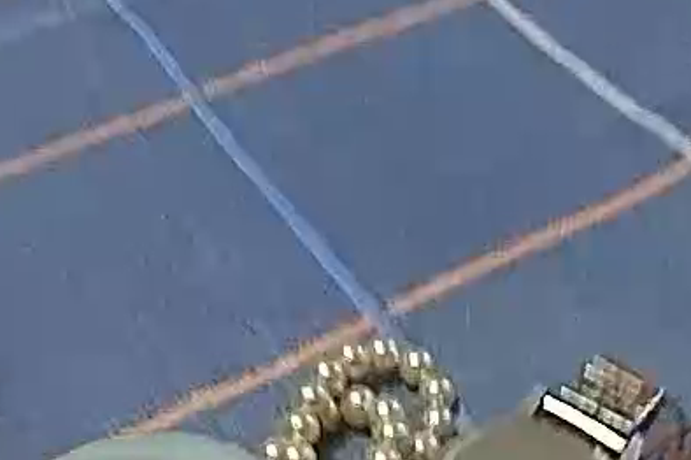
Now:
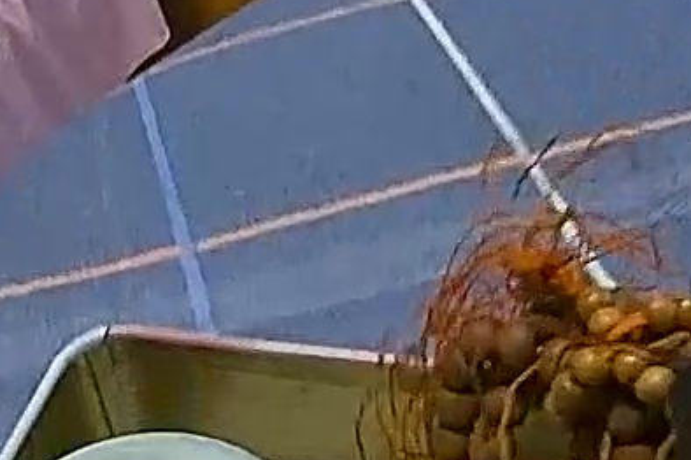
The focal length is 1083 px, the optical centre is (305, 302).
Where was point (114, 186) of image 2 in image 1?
out of view
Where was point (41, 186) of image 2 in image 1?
out of view
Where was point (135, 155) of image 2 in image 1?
out of view
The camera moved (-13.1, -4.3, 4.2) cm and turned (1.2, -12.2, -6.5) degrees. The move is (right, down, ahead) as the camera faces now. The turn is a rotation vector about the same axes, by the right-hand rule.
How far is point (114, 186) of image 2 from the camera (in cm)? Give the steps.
Match in image 1: out of view, so can't triangulate
Depth ≈ 28.8 cm
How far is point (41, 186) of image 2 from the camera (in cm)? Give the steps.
Match in image 1: out of view, so can't triangulate
Depth ≈ 29.3 cm
